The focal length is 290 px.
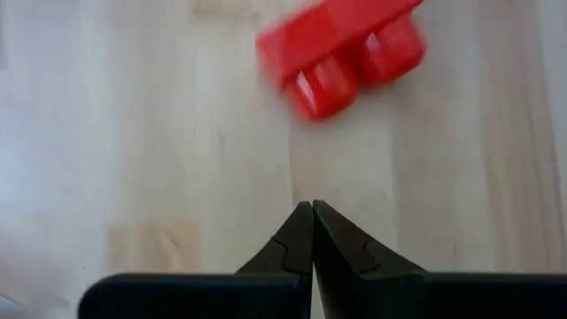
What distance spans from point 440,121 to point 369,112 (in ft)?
0.11

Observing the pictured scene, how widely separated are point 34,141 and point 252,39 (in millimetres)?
109

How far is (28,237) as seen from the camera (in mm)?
127

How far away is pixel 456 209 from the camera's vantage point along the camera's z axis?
0.421 ft

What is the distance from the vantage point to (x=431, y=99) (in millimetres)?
130

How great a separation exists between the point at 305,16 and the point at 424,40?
0.212ft

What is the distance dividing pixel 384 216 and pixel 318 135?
0.05m

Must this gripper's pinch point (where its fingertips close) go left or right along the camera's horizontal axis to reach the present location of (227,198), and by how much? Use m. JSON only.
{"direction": "left", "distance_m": 0.036}

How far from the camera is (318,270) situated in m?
0.09

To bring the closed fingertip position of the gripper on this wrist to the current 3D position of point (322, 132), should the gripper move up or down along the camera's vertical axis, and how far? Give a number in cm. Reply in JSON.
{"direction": "up", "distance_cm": 3.2}

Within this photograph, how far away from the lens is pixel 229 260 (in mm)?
127

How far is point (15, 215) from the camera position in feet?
0.42

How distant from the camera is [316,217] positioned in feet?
0.30

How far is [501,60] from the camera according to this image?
5.15 inches

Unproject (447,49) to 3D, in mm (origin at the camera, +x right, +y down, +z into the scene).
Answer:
(74, -52, 131)

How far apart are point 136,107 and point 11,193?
2.67 inches

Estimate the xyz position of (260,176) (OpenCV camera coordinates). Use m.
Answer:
(-0.011, 0.006, 0.128)

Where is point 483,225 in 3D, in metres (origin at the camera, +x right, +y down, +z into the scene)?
(0.089, 0.029, 0.128)

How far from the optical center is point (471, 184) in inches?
5.07

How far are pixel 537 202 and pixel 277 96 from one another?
0.13 metres

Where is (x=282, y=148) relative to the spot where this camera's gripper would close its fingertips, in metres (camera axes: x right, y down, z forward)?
(-0.012, -0.025, 0.019)

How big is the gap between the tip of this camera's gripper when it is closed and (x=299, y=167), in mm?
26
